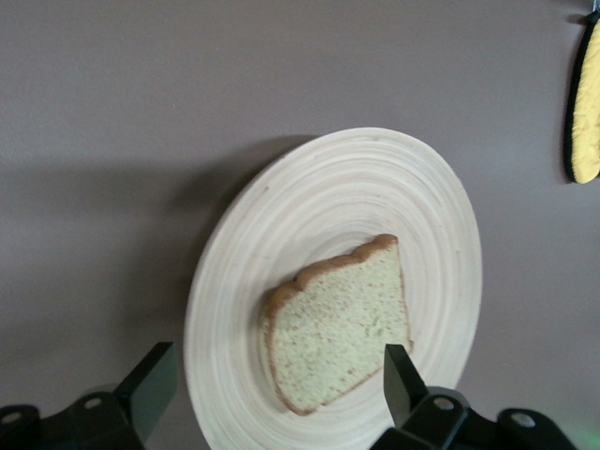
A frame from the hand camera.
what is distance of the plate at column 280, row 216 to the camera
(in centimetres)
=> 25.9 centimeters.
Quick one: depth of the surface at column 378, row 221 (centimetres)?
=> Around 32.3 centimeters.
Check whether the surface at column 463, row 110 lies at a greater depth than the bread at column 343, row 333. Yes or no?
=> Yes
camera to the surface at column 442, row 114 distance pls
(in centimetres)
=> Maybe 38.6 centimeters.
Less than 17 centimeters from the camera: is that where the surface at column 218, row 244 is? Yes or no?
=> No
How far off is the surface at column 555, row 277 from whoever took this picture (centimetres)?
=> Around 55.6 centimeters.
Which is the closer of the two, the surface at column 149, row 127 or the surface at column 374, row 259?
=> Closer: the surface at column 149, row 127
